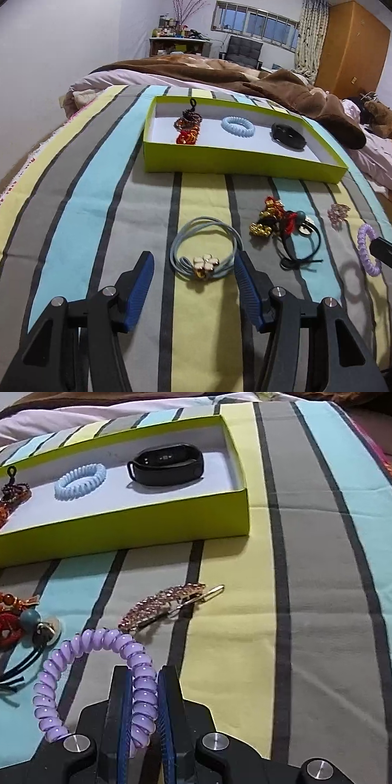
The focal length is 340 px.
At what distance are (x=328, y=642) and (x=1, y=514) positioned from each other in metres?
0.29

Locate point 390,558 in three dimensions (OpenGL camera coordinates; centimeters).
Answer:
(12.0, 1.8, -18.1)

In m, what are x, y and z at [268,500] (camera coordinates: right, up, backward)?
(0.055, 0.064, -0.242)

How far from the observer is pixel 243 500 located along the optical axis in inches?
7.85

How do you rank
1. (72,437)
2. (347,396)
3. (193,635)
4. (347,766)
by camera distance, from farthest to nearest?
(347,396) → (72,437) → (193,635) → (347,766)

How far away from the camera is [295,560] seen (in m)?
0.20

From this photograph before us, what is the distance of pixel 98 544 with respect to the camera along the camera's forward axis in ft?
0.73

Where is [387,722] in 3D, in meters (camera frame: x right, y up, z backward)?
(0.085, -0.056, -0.120)

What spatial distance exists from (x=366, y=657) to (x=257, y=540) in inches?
4.03

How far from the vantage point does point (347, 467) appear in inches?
10.07

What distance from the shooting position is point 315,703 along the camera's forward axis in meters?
0.14

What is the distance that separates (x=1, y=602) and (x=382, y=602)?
0.23 metres

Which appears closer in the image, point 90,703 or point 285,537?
point 90,703

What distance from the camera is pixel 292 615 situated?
0.17 meters

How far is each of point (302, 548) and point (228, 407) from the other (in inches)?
11.48

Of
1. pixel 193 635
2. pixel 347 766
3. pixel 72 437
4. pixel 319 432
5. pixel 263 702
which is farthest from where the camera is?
pixel 72 437

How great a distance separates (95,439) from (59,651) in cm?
25.8

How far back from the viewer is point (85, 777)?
62 millimetres

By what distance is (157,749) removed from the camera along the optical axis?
0.13 meters

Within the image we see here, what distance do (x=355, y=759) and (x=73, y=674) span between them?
0.14 metres

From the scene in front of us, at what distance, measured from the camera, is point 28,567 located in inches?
9.13

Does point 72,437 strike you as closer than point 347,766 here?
No

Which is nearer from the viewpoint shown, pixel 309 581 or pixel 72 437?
pixel 309 581
